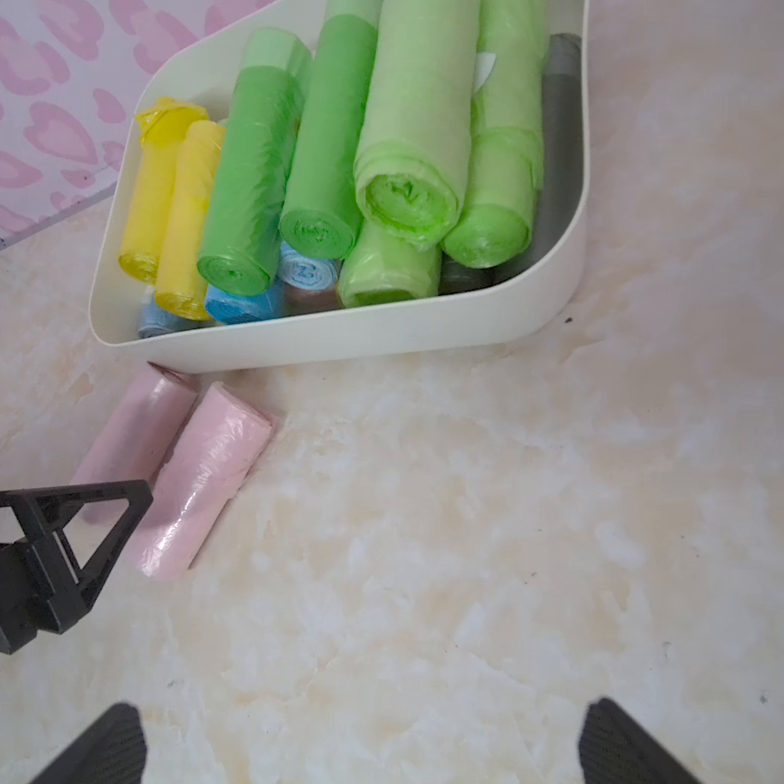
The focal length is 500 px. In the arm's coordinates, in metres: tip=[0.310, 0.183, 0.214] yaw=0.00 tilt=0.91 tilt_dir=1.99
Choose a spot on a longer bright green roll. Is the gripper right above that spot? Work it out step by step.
Longer bright green roll: pixel (321, 217)
Going straight down, the gripper lands at: (535, 673)
Error right in the image ≈ -0.064 m
Error up in the image ≈ 0.208 m
Image right, in the arm's axes = (cos(yaw), sin(yaw)) = (cos(0.00), sin(0.00)) = (1.000, 0.000)
Image up, in the arm's axes = (-sin(yaw), cos(yaw)) = (0.000, 1.000)
Move = error right * image right + error up * image up = -0.064 * (1.000, 0.000) + 0.208 * (0.000, 1.000) = (-0.064, 0.208) m
Target = tip + move = (0.310, 0.183) + (-0.064, 0.208) = (0.246, 0.391) m
Length of the move = sqrt((-0.064)^2 + 0.208^2) = 0.218 m
Lined up (within 0.02 m)? 0.218 >= 0.02, so no
